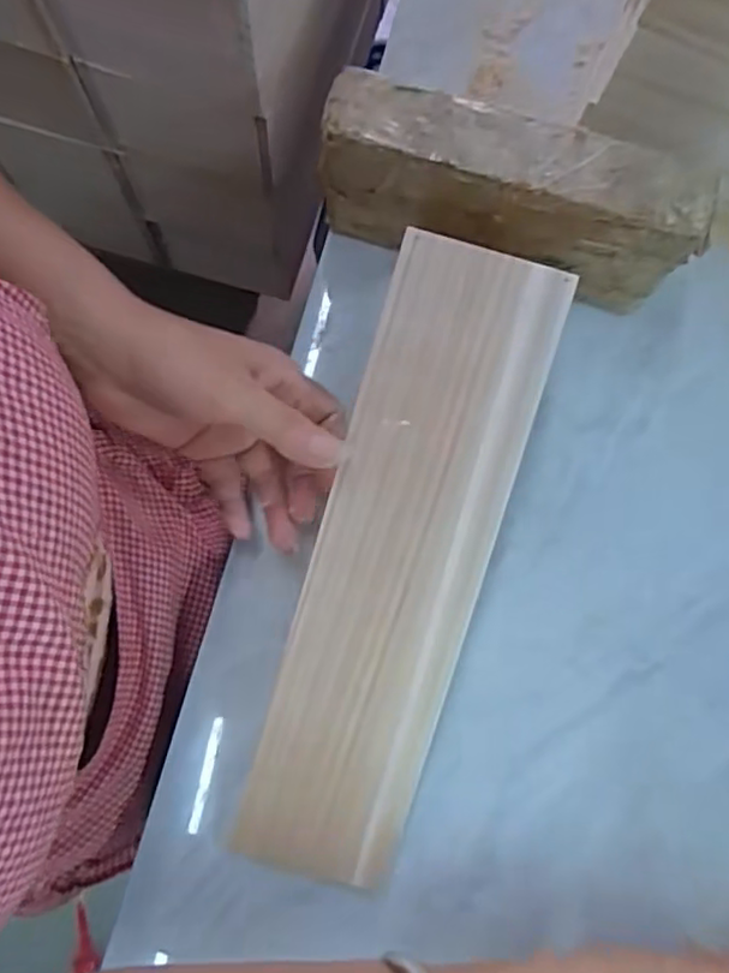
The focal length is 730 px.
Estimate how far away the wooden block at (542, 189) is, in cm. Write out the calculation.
Endpoints: (320, 135), (708, 245)
Real size ≈ 23.7 cm
Size in pixels = √((708 - 320)² + (245 - 135)²) = 403 px
Distance from the camera = focal length · real size / size in pixels = 730 · 23.7 / 403 = 42.9 cm
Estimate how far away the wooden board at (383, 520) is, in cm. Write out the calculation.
Endpoints: (492, 250), (295, 873)
Real size ≈ 33.9 cm
Size in pixels = √((492 - 295)² + (873 - 250)²) = 653 px
Distance from the camera = focal length · real size / size in pixels = 730 · 33.9 / 653 = 37.9 cm
